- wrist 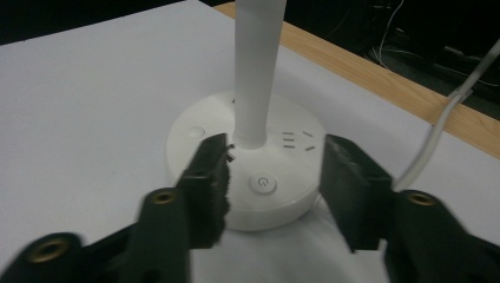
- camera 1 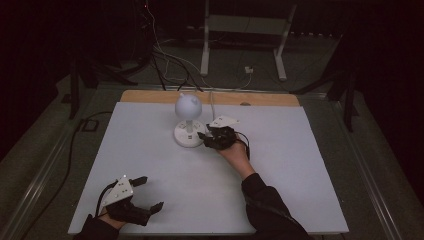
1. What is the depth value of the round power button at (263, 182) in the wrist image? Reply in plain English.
From where the picture was taken, the round power button at (263, 182) in the wrist image is about 15.5 cm away.
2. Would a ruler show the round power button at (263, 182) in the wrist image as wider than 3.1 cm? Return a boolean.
False
